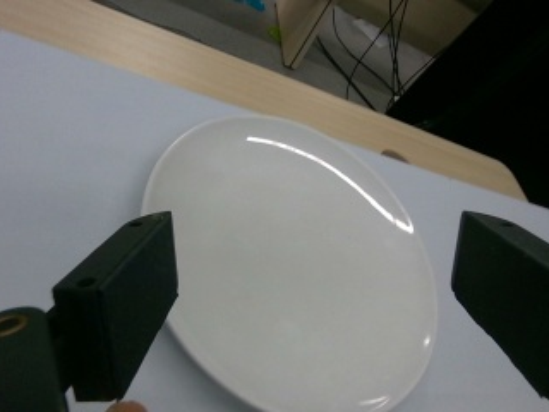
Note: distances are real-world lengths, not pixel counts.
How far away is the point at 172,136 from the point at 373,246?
156mm

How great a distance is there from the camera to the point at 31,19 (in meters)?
0.260

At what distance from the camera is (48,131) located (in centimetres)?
20.1

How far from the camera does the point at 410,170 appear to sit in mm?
351

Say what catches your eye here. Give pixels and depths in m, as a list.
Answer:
- plate (292, 265): 0.225 m

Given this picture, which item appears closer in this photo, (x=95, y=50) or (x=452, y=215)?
(x=95, y=50)

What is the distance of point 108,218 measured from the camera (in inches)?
7.56

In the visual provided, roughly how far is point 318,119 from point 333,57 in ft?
4.283

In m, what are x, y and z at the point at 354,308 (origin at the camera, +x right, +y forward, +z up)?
(0.050, 0.229, -0.063)

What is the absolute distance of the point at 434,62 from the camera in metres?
1.094

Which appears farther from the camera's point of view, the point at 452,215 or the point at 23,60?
the point at 452,215

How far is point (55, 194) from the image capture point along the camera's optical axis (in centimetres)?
18.5

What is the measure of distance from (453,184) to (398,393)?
249mm

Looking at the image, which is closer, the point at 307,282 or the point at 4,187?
the point at 4,187

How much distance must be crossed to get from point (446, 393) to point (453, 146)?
0.327 m

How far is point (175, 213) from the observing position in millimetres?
204

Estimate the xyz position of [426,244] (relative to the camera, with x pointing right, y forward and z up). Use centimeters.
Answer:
(12.5, 30.2, -3.2)

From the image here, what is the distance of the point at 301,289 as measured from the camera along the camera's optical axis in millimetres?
218
